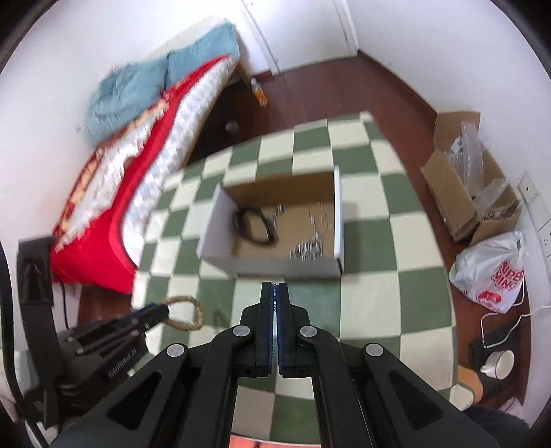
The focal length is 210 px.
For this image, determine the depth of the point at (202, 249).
The camera is 27.5 centimeters from the point at (202, 249).
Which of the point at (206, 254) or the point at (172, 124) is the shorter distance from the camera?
It looks like the point at (206, 254) is nearer.
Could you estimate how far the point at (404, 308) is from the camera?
21.1 centimeters, roughly.
